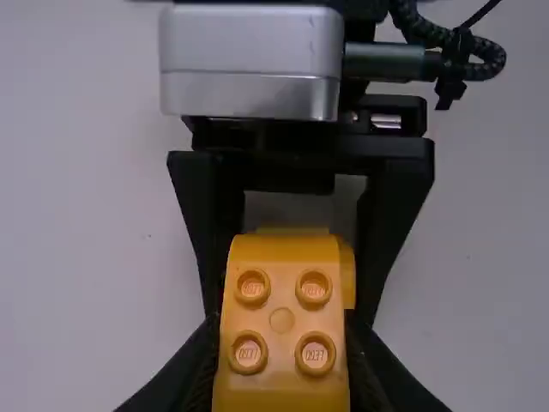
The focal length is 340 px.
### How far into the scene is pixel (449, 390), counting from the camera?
0.142 m

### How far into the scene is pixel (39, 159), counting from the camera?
0.236 m

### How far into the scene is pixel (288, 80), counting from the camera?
0.080 m

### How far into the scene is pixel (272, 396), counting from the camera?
0.079 m

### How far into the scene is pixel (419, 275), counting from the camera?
0.173 m

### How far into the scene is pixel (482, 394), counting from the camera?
0.140 m

